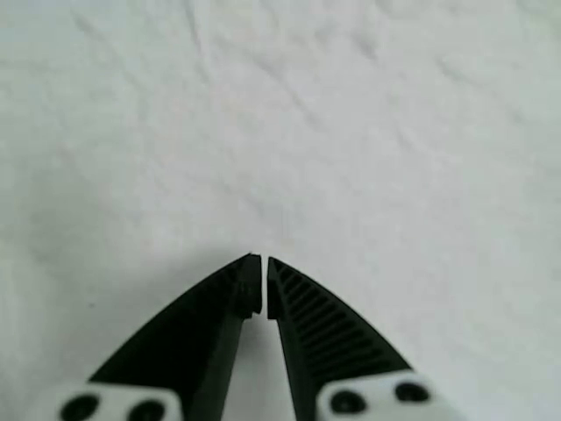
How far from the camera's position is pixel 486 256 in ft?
0.439

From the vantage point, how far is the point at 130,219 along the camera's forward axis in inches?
6.08

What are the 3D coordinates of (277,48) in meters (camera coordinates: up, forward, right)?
(0.063, 0.155, -0.001)

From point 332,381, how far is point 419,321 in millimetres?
65

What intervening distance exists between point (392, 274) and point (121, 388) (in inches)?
3.68

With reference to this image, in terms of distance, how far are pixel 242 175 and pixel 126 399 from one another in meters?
0.092

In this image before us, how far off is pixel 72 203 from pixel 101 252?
2.4 cm

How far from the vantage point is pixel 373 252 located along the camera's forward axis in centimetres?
13.9

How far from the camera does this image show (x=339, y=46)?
15.2 cm

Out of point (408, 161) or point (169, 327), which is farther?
point (408, 161)

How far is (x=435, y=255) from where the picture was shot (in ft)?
0.447

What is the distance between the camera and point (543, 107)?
0.138 meters

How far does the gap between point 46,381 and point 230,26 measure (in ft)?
0.509

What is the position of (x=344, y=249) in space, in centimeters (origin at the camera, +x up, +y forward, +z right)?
(-1.4, 14.1, 2.3)

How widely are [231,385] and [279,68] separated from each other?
11.8cm

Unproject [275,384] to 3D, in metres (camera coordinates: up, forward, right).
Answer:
(-0.060, 0.138, -0.002)

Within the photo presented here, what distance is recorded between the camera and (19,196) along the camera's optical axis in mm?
163

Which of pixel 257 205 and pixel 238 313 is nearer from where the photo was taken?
pixel 238 313

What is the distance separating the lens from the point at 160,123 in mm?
158

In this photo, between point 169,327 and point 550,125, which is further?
point 550,125

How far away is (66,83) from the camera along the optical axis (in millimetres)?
167
